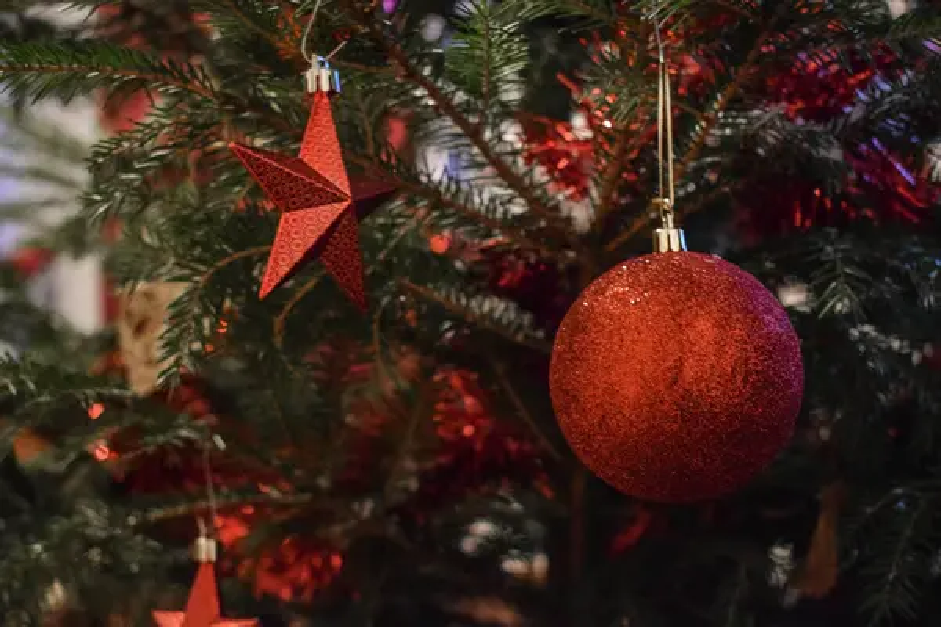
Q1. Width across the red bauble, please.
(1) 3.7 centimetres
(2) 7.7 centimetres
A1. (2)

